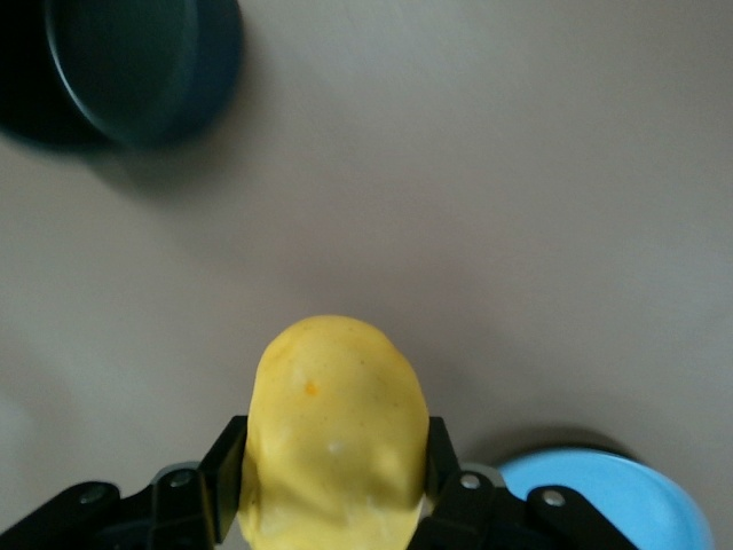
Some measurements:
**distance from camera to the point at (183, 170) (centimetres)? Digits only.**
34.5

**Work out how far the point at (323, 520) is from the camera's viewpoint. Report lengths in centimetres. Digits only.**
12.6

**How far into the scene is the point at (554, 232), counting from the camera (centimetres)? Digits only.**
32.2

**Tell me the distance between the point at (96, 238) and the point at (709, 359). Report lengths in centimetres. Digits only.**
49.4

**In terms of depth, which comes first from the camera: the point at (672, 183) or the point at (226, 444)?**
point at (226, 444)

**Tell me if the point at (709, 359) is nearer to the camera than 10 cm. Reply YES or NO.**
NO.

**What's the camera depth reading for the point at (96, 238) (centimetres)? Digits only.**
36.9

